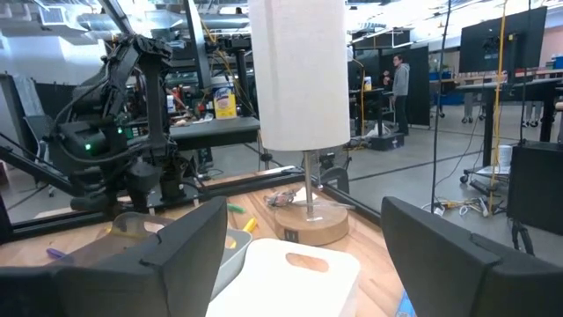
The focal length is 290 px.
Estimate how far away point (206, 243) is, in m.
0.081
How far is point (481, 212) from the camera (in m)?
2.393
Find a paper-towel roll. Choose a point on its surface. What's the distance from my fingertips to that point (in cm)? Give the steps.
Where the fingertips would meet: pixel (306, 209), depth ≈ 10.9 cm
Paper-towel roll: pixel (297, 26), depth ≈ 38.8 cm
Forward = object depth - fingertip depth = 38.8 - 10.9 = 27.9 cm
Right of the fingertips ≈ 1.6 cm
Down from the fingertips ≈ -20.2 cm
Total distance = √(forward² + right² + down²) = √(27.9² + 1.6² + (-20.2)²) = 34.5 cm
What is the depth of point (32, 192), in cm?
414.1
